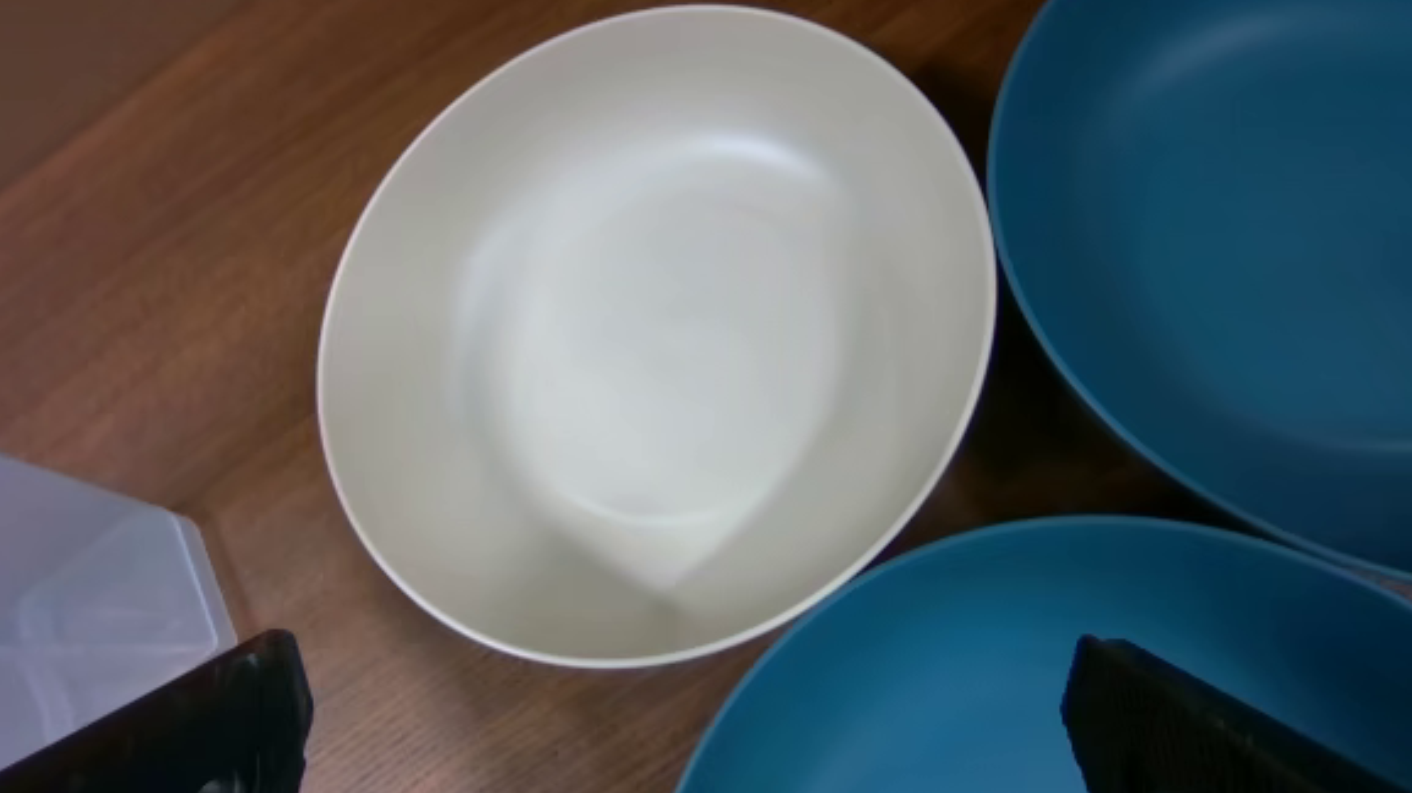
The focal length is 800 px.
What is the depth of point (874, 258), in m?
0.254
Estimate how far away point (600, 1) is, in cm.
33.6
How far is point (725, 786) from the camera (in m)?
0.189
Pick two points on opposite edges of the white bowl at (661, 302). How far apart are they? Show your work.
Physical size ≈ 19.9 cm
Opposite edges: (364, 544), (946, 129)
Apparent size = √((946 − 364)² + (544 − 129)²) = 715 px
